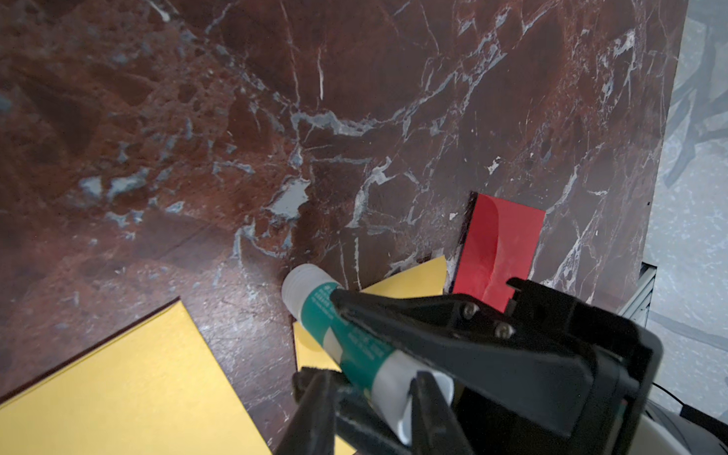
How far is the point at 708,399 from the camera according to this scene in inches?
24.39

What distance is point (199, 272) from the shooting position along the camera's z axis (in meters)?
0.141

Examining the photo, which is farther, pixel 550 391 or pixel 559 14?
pixel 559 14

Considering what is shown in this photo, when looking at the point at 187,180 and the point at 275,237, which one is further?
the point at 275,237

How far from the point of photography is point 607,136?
0.347 meters

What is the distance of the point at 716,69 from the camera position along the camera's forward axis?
454 mm

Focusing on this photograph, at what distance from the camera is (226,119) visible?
0.131 meters

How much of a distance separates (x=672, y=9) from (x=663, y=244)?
15.18 inches

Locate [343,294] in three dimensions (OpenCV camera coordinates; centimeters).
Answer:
(-0.7, 2.0, 11.2)

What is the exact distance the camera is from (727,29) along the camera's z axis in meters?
0.431

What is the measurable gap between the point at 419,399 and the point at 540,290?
8.1 centimetres

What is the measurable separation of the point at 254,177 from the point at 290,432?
96 millimetres

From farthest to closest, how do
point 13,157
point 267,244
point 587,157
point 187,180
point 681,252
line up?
point 681,252
point 587,157
point 267,244
point 187,180
point 13,157

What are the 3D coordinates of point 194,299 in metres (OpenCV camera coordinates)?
(-0.071, 0.028, 0.144)

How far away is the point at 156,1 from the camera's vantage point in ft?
0.354

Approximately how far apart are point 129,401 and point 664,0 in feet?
1.861

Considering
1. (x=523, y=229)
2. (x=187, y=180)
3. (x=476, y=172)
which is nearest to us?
(x=187, y=180)

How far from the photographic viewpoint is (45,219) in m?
0.109

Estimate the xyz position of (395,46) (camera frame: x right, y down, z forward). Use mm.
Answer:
(17, -88, 166)

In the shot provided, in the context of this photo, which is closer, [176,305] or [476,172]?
[176,305]

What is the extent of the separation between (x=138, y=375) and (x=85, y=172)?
76mm

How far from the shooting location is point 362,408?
0.354 ft

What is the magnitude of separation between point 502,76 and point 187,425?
258mm
